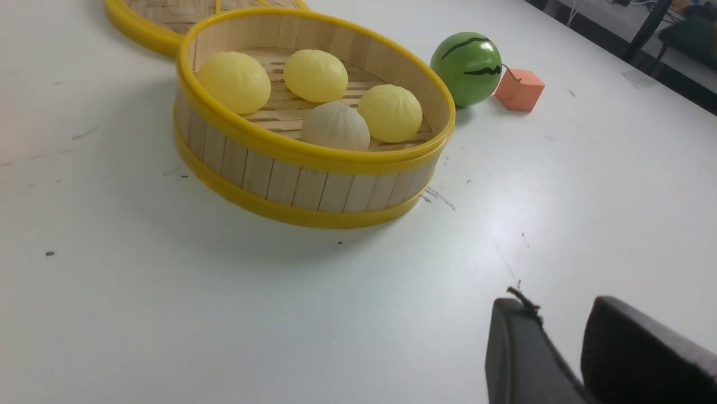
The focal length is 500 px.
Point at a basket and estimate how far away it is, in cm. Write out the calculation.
Position in the image: (312, 186)
Endpoints: (179, 85), (439, 154)
Apparent size = √((439 - 179)² + (154 - 85)²) = 269 px
Physical size ≈ 18.8 cm
Depth = focal length × physical size / apparent size = 500 × 18.8 / 269 = 34.9 cm
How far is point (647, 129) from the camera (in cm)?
65.6
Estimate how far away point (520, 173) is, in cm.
49.1
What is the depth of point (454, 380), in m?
0.295
